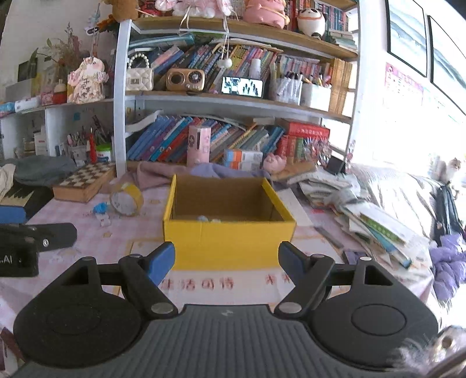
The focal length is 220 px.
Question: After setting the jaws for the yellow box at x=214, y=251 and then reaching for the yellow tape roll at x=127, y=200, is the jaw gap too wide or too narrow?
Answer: Too wide.

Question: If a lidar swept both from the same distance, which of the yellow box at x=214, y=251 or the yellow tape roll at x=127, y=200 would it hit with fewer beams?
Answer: The yellow tape roll.

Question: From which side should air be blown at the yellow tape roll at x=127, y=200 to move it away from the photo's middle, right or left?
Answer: Right.

